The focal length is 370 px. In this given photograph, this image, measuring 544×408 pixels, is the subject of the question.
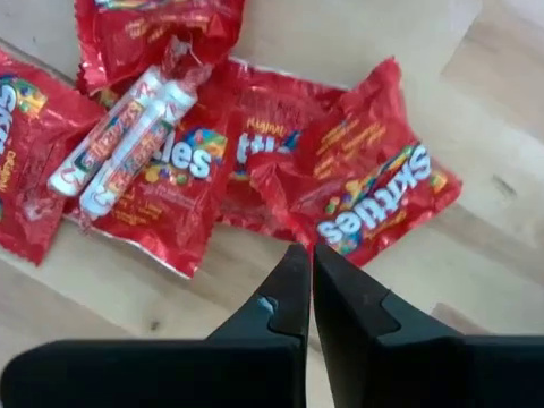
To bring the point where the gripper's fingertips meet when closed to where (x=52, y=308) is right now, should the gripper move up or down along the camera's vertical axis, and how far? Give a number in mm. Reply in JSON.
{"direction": "down", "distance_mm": 33}

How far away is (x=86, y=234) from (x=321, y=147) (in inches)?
4.62

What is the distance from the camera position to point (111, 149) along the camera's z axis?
0.149 m

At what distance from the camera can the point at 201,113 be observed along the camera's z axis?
15.2cm

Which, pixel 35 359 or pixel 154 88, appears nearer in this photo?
pixel 35 359

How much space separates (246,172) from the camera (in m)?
0.160

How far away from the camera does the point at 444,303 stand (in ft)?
0.567

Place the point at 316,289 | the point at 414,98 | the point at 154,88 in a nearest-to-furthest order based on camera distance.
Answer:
the point at 316,289
the point at 154,88
the point at 414,98

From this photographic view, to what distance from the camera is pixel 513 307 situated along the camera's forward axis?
6.75 inches

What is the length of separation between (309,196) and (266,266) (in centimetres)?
4.2

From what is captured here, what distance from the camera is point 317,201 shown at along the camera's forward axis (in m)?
0.157

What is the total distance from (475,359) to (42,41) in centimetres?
20.5

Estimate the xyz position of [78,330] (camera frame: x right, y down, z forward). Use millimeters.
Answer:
(-94, 62, 181)

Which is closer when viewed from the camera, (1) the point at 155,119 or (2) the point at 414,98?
(1) the point at 155,119

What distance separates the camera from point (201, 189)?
155mm

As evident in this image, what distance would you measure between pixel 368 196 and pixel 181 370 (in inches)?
5.07

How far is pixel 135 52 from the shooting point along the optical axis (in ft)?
0.482

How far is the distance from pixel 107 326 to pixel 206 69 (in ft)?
0.426

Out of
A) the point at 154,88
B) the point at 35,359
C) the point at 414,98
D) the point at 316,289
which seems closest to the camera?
the point at 35,359

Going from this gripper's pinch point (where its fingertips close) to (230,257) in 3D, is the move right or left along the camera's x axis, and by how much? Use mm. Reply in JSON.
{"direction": "left", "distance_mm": 33}

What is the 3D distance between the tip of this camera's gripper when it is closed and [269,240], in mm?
66

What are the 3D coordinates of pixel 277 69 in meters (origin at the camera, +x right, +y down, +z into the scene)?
(0.002, -0.061, 0.167)

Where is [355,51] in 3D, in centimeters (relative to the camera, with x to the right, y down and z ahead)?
(3.8, -6.9, 16.5)

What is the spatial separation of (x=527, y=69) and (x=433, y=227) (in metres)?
0.083

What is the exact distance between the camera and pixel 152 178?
0.508 feet

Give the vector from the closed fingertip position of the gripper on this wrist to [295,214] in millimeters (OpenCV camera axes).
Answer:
(-4, -13, 50)
